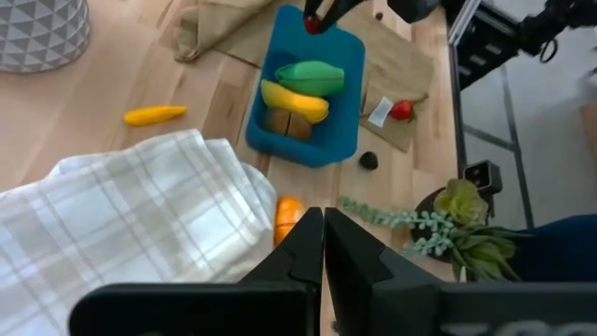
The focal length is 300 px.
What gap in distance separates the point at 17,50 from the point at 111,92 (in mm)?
78

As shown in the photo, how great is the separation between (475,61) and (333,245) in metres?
0.857

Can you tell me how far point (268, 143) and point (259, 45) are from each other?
17.6 centimetres

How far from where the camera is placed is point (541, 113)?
2.355 m

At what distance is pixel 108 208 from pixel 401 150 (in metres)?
0.387

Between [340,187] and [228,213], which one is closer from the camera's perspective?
[228,213]

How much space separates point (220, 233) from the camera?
0.957 ft

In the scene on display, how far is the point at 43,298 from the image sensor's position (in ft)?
0.746

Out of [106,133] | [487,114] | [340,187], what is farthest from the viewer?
[487,114]

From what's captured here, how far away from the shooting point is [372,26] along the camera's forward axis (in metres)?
0.534

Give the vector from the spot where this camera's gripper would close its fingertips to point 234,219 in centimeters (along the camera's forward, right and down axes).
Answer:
(18.8, -7.5, 2.9)

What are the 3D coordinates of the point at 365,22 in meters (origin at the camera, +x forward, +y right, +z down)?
(0.531, 0.114, -0.261)

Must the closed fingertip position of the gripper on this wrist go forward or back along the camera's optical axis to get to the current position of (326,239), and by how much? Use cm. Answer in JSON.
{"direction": "back", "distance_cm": 1.9}

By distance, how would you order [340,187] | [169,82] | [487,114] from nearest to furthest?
1. [169,82]
2. [340,187]
3. [487,114]

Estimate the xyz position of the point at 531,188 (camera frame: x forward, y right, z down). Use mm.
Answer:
(1979, 1527, 113)

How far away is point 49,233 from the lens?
0.790 ft

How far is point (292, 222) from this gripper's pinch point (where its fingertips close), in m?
0.219

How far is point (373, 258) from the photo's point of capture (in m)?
0.069

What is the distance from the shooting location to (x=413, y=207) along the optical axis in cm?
43.8

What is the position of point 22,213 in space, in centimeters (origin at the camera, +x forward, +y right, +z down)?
(23.5, -21.8, 3.3)

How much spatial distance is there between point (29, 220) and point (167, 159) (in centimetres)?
11.5

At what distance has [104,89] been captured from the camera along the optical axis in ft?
1.069

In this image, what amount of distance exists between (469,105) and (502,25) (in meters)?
1.489

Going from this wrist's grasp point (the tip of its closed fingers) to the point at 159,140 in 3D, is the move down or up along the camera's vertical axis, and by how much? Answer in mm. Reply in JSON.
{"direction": "up", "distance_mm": 49}

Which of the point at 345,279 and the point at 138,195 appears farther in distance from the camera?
the point at 138,195

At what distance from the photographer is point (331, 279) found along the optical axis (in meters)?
0.092
